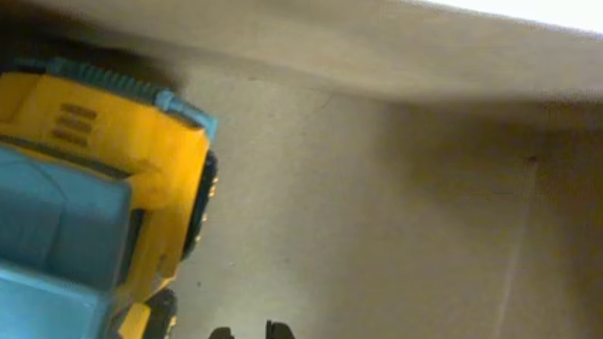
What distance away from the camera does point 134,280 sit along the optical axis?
0.293ft

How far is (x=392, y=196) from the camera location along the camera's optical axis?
161 millimetres

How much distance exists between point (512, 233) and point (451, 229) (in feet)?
0.070

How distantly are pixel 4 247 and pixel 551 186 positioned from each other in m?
0.160

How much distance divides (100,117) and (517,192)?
0.452 ft

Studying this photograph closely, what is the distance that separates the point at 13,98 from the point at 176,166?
3.9 cm

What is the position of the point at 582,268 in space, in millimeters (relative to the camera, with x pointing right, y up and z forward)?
(82, -30, 148)

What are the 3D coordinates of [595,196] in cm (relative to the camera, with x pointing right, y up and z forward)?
(8.5, -0.8, 14.7)

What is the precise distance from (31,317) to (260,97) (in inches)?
3.85

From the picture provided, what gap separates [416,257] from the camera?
0.164 metres

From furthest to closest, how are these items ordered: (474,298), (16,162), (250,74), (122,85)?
(474,298), (250,74), (122,85), (16,162)

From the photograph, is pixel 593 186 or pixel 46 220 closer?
pixel 46 220

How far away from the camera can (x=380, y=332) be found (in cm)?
16.3

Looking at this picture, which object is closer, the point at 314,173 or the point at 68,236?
the point at 68,236

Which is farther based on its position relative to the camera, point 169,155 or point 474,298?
point 474,298

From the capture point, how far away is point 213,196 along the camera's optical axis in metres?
0.149

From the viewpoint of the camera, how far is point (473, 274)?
0.548 feet

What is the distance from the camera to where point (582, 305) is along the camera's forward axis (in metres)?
0.145

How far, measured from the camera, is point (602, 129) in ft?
0.473

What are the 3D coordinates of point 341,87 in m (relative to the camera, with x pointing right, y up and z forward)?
(0.011, 0.025, 0.142)

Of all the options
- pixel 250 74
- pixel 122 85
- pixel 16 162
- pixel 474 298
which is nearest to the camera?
pixel 16 162

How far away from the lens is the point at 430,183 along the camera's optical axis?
0.534 feet
